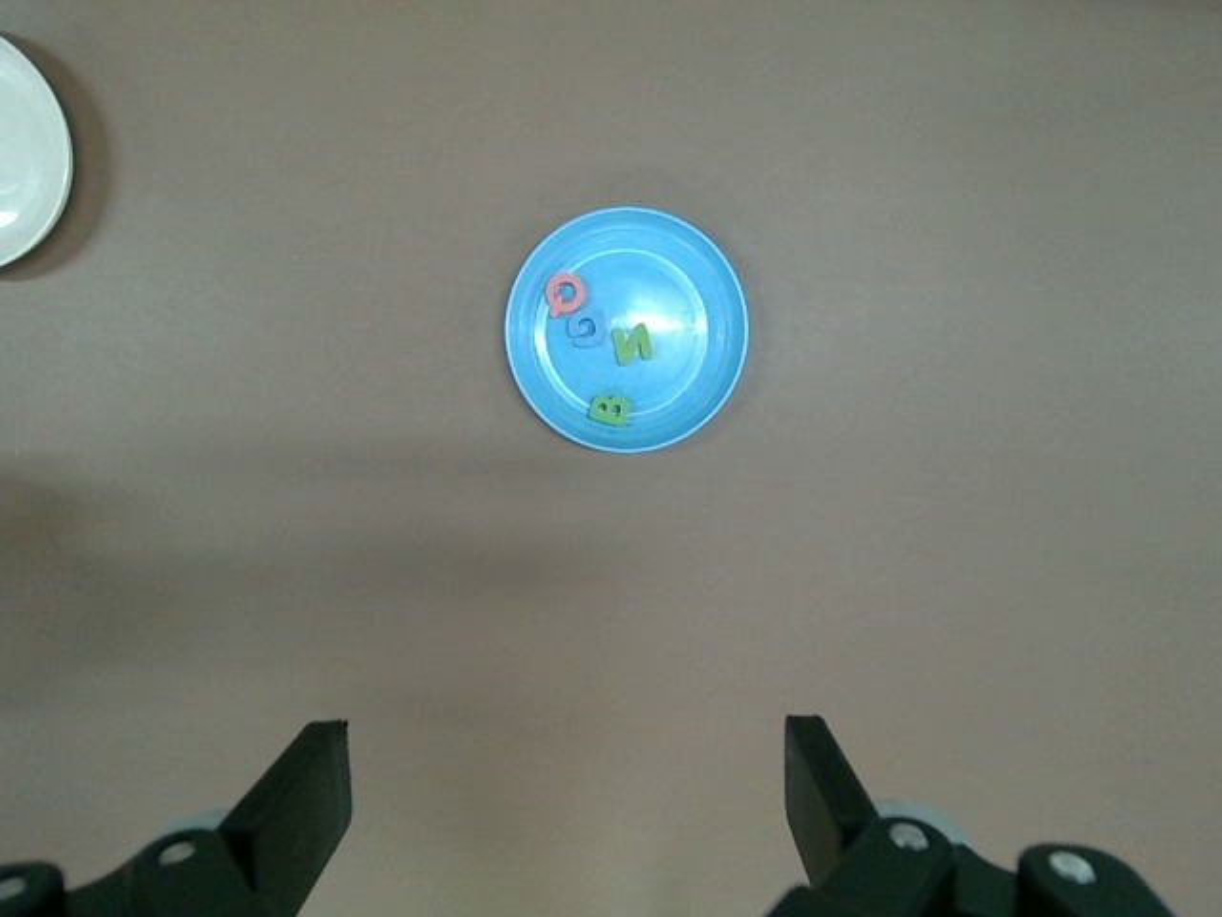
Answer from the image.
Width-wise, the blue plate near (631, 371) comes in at 20cm.
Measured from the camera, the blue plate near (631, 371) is 62cm away.
